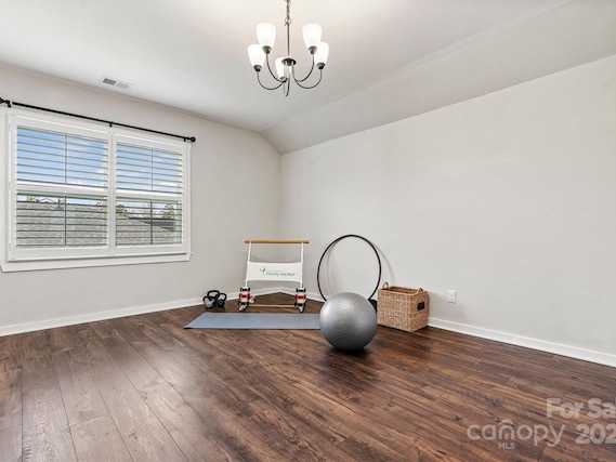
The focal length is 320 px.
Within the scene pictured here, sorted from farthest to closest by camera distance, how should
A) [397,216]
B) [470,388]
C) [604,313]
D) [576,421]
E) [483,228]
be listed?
[397,216]
[483,228]
[604,313]
[470,388]
[576,421]

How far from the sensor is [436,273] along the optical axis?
3.43 m

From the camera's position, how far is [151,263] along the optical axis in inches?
162

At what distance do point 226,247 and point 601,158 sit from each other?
169 inches

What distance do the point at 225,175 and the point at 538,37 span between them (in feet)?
12.8

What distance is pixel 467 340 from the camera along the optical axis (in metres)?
2.99

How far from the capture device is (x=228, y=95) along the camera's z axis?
149 inches

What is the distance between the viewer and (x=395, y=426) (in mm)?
1680

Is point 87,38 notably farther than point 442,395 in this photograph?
Yes

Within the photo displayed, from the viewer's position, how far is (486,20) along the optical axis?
2.39 m

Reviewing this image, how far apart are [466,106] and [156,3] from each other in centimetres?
284

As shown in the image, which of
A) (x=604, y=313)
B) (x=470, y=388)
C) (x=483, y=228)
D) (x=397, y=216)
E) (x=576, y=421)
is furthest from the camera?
(x=397, y=216)

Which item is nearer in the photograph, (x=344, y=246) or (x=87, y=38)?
(x=87, y=38)

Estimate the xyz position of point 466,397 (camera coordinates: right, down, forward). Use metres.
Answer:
(0.98, 1.03, 1.97)

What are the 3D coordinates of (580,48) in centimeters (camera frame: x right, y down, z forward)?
(208, -139, 240)

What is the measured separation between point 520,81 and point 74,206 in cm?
466

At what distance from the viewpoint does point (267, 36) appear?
2.05 m

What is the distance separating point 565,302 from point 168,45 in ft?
13.1

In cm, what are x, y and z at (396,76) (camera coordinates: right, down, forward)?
(92, -160, 328)

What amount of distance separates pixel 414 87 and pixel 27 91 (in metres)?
3.98

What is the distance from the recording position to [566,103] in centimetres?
259

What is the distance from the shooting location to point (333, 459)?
1.44 metres

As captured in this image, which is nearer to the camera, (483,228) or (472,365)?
(472,365)
